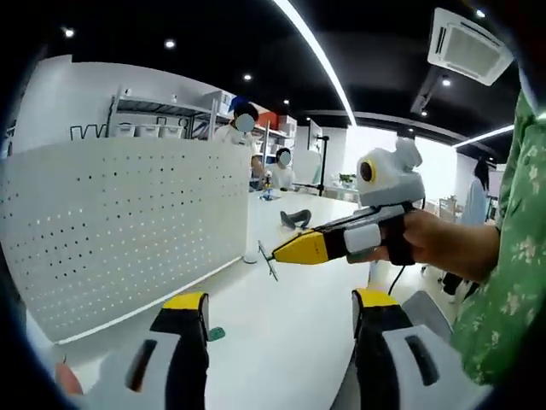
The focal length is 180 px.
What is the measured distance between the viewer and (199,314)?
0.253ft

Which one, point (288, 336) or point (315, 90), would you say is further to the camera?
point (315, 90)

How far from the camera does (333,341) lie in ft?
0.956

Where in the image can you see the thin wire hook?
(268, 260)

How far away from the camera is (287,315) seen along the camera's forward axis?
0.369m

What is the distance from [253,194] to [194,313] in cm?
170.1

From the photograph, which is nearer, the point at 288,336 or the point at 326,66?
the point at 288,336

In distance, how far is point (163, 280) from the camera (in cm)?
34.0

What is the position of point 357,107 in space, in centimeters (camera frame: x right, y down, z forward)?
(214.6, -275.8, 397.3)

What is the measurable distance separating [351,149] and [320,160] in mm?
3576

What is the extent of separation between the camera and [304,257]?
15.4 cm

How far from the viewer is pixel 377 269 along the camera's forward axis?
1.888m

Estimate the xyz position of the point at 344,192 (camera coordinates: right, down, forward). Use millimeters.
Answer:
(1264, -317, 3259)

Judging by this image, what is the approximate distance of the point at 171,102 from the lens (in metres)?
1.702

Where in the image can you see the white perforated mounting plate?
(120, 225)

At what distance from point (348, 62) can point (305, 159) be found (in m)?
1.978

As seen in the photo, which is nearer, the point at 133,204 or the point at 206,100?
the point at 133,204

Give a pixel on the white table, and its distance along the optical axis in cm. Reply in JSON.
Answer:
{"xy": [281, 342], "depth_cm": 29.2}

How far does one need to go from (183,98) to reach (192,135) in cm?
69.4

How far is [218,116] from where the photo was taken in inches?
97.49
